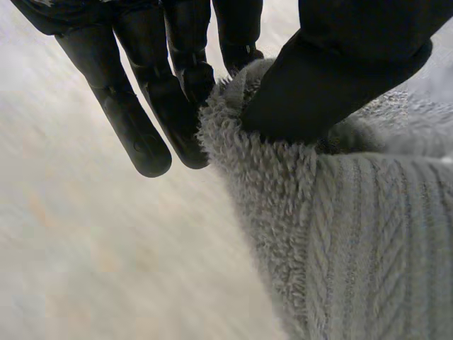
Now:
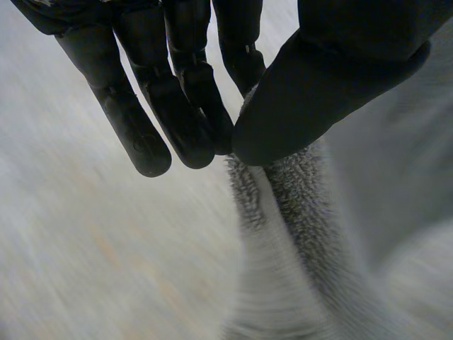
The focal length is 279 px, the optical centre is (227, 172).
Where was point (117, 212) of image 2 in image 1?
[42, 159]
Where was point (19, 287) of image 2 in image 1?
out of view
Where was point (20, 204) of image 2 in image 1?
out of view
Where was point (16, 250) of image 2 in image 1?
out of view
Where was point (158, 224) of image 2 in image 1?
[88, 173]
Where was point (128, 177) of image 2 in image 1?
[58, 122]
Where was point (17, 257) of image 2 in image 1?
out of view
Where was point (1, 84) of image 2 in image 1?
out of view
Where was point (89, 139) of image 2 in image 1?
[15, 78]
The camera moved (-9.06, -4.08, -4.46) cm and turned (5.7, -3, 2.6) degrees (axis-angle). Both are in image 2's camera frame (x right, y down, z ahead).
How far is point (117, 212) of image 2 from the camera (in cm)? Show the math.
Same point in image 1: (42, 159)
Lens distortion: small
With the camera's turn undone = (42, 159) rotated by (-5.7, 3, -2.6) degrees = (62, 195)
Shift in x = 62 - 117 = -55 px
Pixels from centre = 62 - 227 = -165 px
Depth = (focal length * move right - pixels from centre * move ahead) / shift = (279 * (-9.06) - (-165) * (-4.46)) / (-55) = (-2527.74 - 735.9) / (-55) = -3263.64 / (-55) = 59.3 cm
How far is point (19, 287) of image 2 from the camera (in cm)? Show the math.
Same point in image 1: out of view, so can't triangulate
Depth: about 52.0 cm
